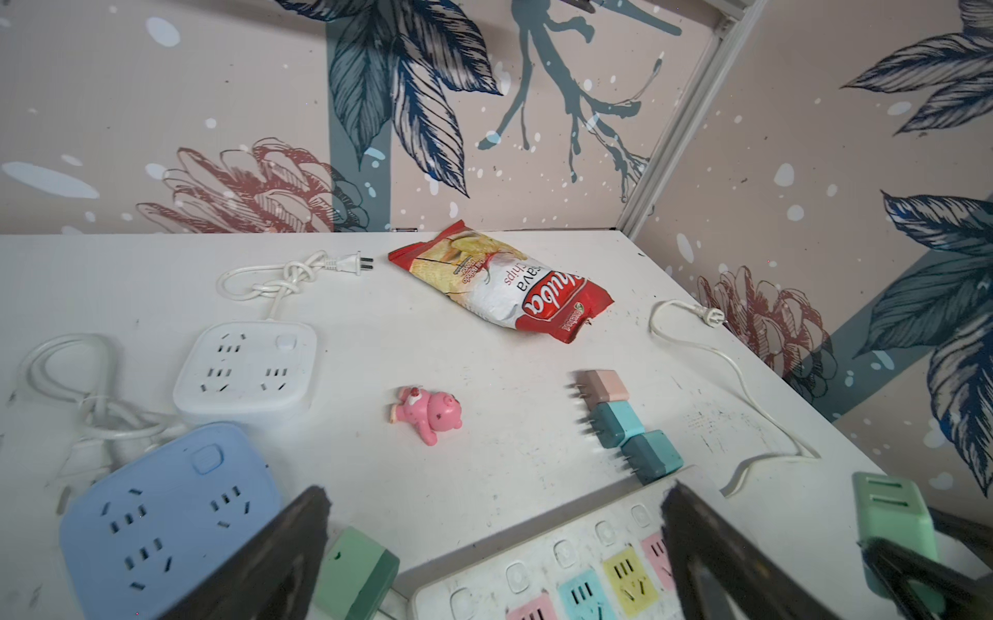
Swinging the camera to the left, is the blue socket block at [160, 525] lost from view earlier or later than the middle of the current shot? Later.
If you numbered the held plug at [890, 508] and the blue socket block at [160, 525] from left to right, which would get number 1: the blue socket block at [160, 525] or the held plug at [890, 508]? The blue socket block.
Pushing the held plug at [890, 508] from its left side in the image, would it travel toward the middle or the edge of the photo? The edge.
